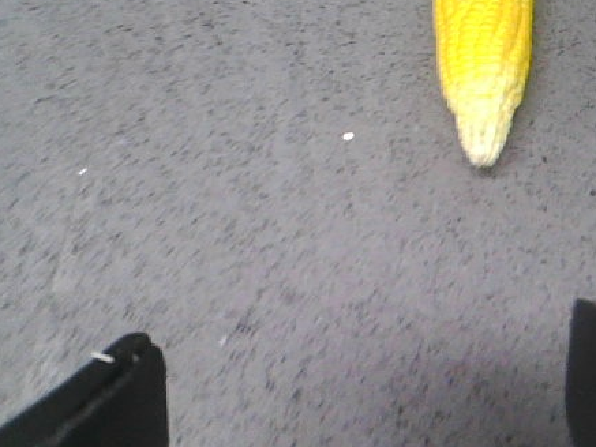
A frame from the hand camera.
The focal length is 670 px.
### How far must the jaws travel forward to reach the level of the corn, in cm?
Around 21.6 cm.

### What left/right and up/down correction puts the corn dead ahead of the jaws, in cm?
Right 5.2 cm; up 4.1 cm.

